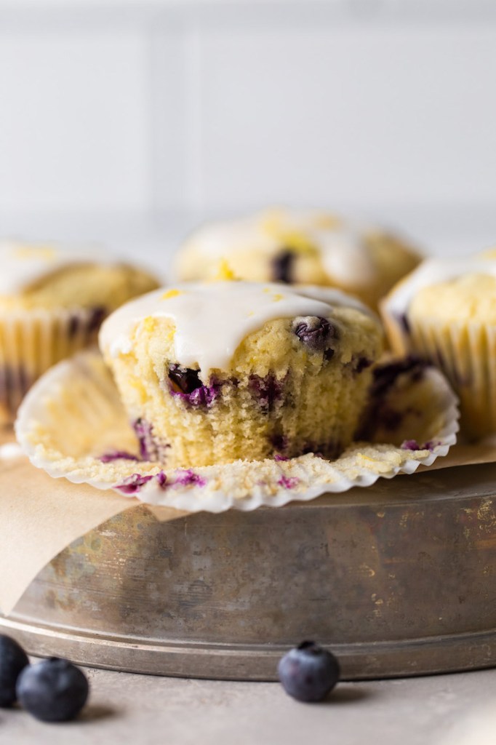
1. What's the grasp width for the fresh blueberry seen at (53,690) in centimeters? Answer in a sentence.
The fresh blueberry seen at (53,690) is roughly 1.5 cm across.
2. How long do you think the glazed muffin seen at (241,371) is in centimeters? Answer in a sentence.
The span of the glazed muffin seen at (241,371) along its longest direction is 6.6 cm.
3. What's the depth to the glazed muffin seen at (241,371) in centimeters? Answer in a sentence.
Measured from the camera, the glazed muffin seen at (241,371) is 34.7 cm away.
